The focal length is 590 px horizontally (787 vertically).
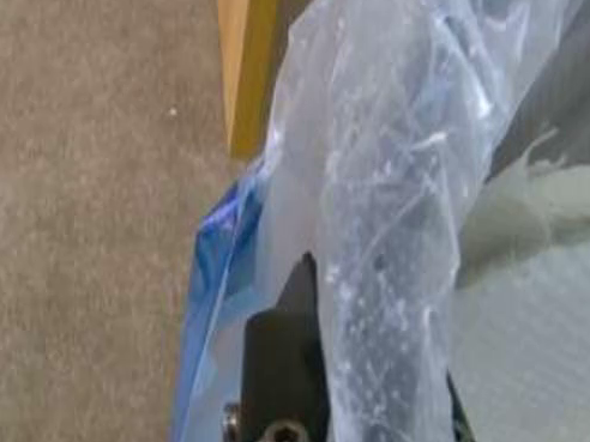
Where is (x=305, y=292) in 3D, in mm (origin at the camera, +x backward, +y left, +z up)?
(-140, -2, -13)

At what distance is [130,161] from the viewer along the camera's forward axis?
569 mm

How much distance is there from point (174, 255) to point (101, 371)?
0.347 feet

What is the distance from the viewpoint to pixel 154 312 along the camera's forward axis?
49.4 centimetres

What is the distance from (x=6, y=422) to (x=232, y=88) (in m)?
0.303

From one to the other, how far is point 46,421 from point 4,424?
3.0 centimetres

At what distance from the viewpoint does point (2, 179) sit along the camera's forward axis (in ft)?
1.740

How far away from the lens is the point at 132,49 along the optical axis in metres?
0.641

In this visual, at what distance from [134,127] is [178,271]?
5.44 inches

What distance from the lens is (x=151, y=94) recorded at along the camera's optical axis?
2.020 feet

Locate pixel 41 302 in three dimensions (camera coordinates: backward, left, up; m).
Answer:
(-0.479, 0.213, -0.051)

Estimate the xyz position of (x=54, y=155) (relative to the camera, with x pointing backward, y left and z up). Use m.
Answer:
(-0.555, 0.229, 0.047)

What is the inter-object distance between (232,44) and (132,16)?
0.156 m

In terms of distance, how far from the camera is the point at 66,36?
24.99 inches

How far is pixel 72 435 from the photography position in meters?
0.430

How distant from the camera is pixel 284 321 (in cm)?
13.3

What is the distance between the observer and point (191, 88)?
0.630 m
